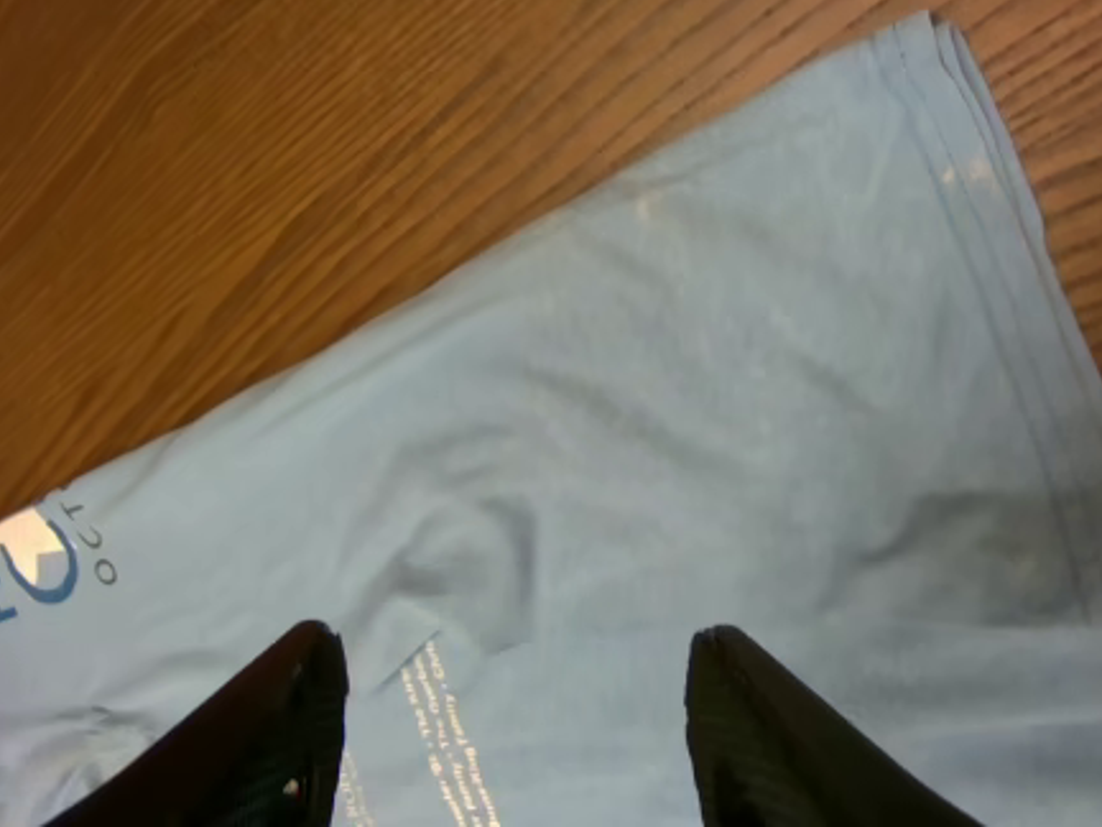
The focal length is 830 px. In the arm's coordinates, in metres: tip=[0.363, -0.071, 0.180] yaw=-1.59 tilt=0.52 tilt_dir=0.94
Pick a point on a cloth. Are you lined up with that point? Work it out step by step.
Cloth: at (733, 409)
Going straight down, the gripper lands at: (765, 401)
Error right in the picture ≈ -0.010 m
Error up in the picture ≈ -0.003 m
Picture right, in the arm's axes = (cos(yaw), sin(yaw)) = (cos(-1.59), sin(-1.59)) = (-0.019, -1.000)
Picture up, in the arm's axes = (-sin(yaw), cos(yaw)) = (1.000, -0.019)
Move = error right · picture right + error up · picture up = -0.010 · (-0.019, -1.000) + (-0.003) · (1.000, -0.019) = (-0.003, 0.010) m
Target = tip + move = (0.363, -0.071) + (-0.003, 0.010) = (0.360, -0.061) m
Distance to move = √((-0.003)² + 0.010²) = 0.010 m
Lined up (within 0.02 m)? 0.010 < 0.02, so yes
